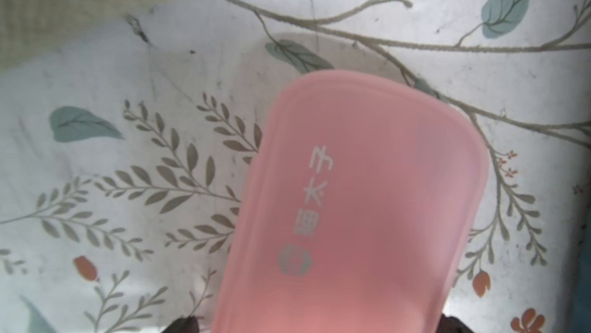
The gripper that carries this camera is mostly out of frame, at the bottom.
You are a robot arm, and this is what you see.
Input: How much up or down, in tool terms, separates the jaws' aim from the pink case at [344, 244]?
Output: 3.2 cm up
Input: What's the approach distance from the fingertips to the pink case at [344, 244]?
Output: 0.6 cm
